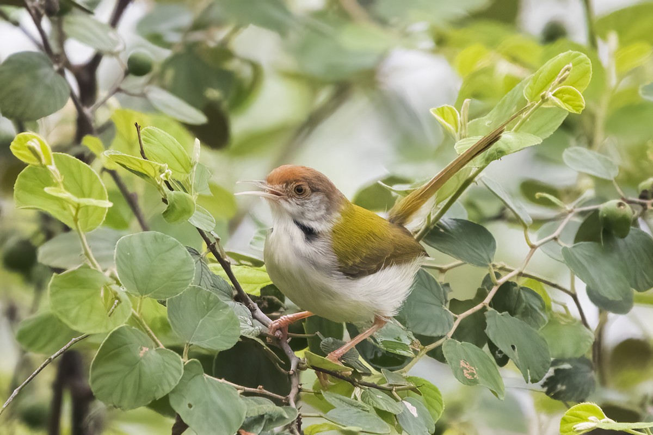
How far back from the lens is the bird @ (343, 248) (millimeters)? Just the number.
310

